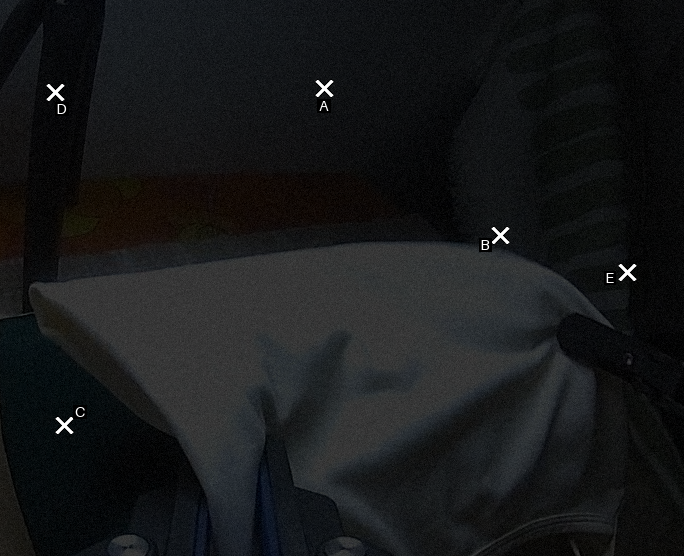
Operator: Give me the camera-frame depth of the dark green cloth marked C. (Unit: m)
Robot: 0.142 m
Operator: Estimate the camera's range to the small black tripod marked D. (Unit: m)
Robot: 0.186 m
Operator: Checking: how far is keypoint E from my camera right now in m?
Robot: 0.521 m
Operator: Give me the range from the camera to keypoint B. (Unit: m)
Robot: 0.570 m
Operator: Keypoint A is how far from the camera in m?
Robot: 0.453 m
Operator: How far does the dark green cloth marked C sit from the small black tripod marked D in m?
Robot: 0.138 m
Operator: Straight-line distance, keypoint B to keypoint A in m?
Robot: 0.254 m
